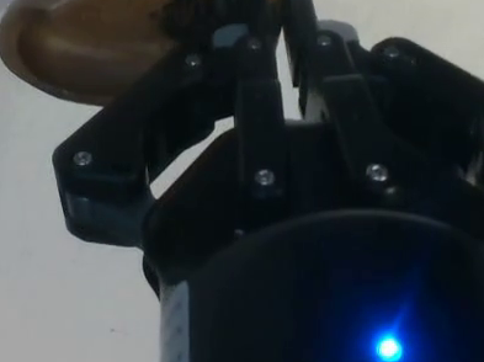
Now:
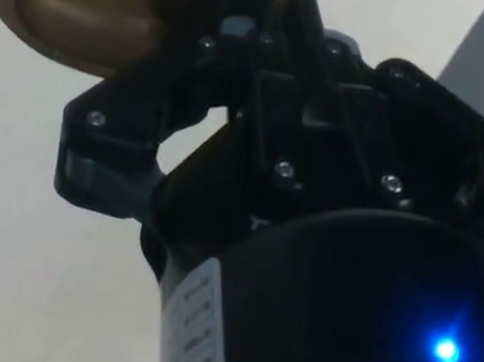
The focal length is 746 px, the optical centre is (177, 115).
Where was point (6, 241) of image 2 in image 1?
[124, 269]
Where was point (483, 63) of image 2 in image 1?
out of view
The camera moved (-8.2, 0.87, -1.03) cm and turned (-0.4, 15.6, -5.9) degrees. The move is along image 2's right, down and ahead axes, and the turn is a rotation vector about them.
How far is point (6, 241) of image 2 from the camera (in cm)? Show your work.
Match in image 1: (124, 269)
Lens distortion: small
Corrected for the turn = (124, 269) rotated by (0.4, -15.6, 5.9) degrees = (-106, 255)
Disparity in x = -106 - 6 = -112 px
Pixels from centre = -106 - 177 = -283 px
Depth = (focal length * move right - pixels from centre * move ahead) / disparity = (746 * (-8.2) - (-283) * (-1.03)) / (-112) = (-6117.2 - 291.49) / (-112) = -6408.69 / (-112) = 57.2 cm
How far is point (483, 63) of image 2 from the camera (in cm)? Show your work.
Match in image 1: out of view, so can't triangulate
Depth: about 139.0 cm
